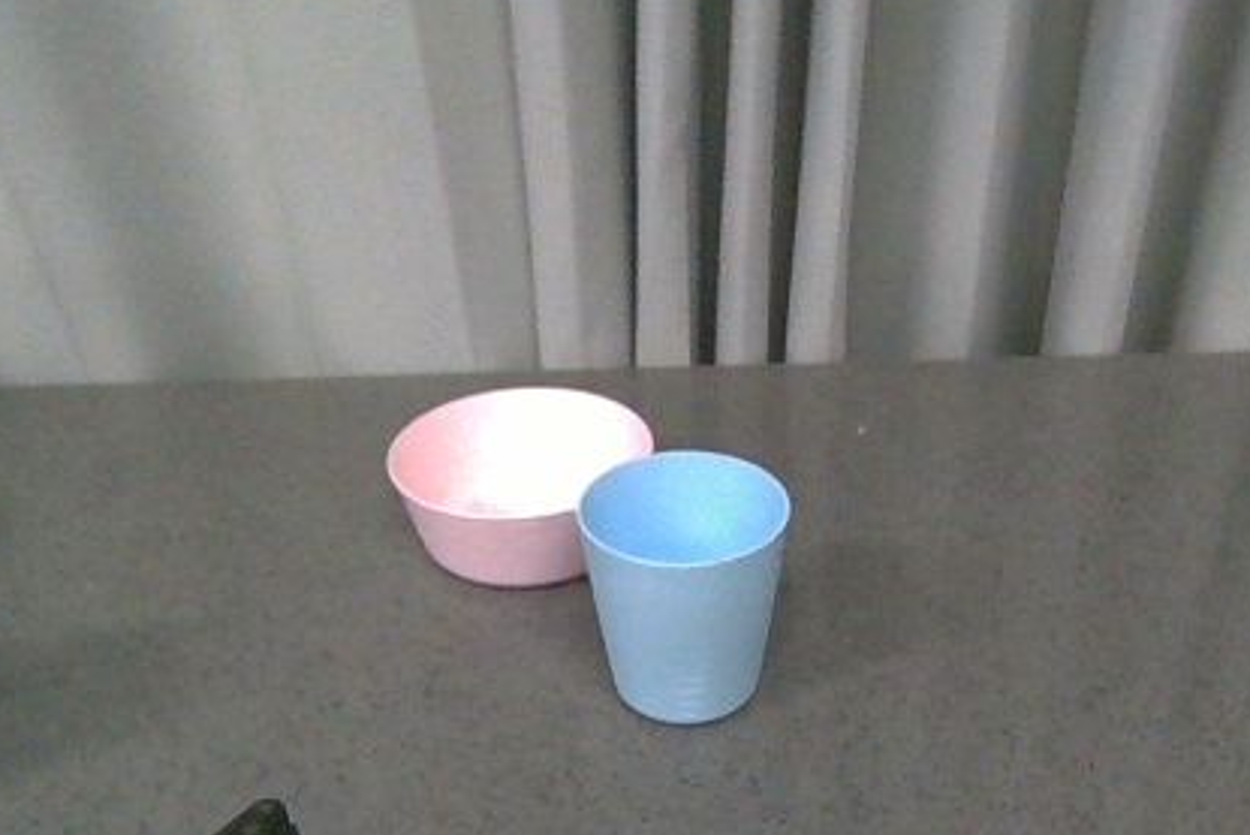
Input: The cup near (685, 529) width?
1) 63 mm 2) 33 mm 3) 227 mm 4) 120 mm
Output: 1)
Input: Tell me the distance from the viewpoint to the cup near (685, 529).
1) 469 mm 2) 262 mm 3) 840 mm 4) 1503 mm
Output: 1)
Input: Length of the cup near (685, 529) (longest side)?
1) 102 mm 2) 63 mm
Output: 1)
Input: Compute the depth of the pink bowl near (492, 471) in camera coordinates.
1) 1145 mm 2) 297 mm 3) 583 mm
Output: 3)
